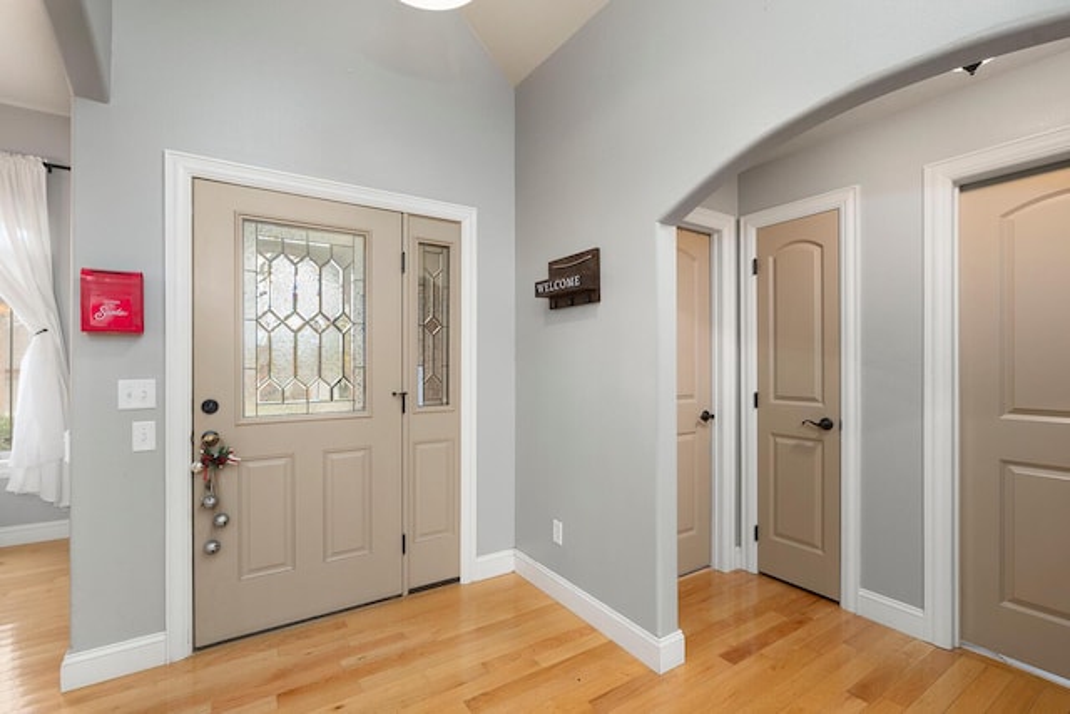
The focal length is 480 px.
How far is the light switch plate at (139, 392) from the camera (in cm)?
207.8
